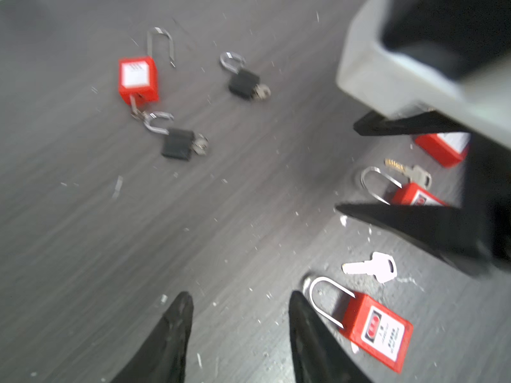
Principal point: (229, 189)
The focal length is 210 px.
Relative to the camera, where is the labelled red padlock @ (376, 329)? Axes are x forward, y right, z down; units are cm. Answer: (18.0, 11.6, 11.6)
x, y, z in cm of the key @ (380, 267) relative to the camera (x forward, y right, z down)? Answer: (21.3, 14.1, 7.9)
